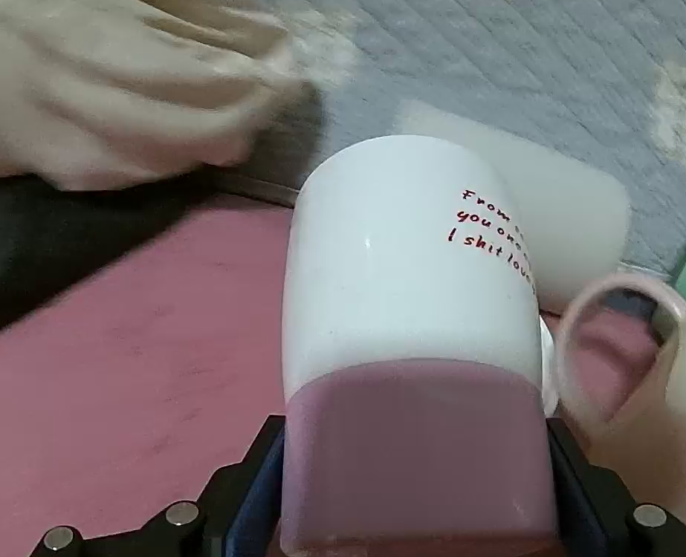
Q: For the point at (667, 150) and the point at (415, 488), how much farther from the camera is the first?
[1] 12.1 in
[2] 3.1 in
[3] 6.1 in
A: [3]
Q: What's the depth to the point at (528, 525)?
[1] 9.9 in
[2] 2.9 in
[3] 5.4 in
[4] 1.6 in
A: [2]
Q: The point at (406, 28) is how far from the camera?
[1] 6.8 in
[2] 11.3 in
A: [2]
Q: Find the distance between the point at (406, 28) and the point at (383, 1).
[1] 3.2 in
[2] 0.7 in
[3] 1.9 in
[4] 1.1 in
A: [4]
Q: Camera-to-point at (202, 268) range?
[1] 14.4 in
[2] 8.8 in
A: [2]
